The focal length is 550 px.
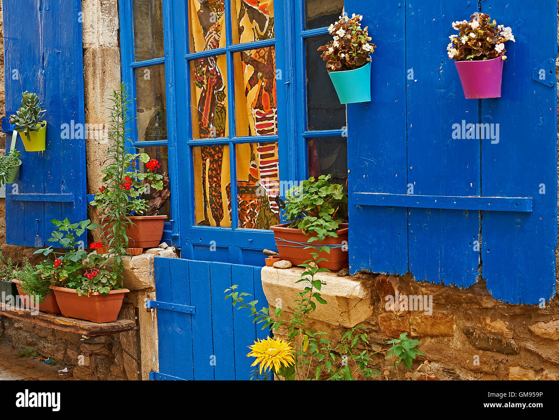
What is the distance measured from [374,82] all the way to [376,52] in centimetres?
14

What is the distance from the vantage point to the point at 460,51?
6.84 ft

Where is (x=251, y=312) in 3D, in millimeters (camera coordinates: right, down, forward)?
(-160, 581, 3121)

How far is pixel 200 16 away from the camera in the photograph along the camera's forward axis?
3.41 m

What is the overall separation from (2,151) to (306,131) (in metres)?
2.66

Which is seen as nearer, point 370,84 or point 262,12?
point 370,84

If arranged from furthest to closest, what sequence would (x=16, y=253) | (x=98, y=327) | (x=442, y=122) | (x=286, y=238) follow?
1. (x=16, y=253)
2. (x=98, y=327)
3. (x=286, y=238)
4. (x=442, y=122)

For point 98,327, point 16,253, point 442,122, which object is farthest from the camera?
point 16,253

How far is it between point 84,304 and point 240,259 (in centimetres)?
103

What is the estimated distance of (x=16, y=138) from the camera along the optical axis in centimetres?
395

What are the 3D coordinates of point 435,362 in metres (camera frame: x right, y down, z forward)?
(0.71, 0.69, 2.48)

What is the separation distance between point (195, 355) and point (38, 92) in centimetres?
220

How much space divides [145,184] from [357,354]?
1871 mm

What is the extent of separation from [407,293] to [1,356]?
362cm

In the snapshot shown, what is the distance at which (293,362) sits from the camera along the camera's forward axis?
2.54m

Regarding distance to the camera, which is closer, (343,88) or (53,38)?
(343,88)

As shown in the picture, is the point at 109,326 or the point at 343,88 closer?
the point at 343,88

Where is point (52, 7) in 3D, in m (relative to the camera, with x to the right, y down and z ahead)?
(-1.59, -1.42, 3.85)

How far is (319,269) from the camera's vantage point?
2.62 metres

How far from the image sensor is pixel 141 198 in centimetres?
375

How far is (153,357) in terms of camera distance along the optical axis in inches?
143

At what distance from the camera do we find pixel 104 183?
3.65 m

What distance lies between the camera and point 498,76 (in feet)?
6.78
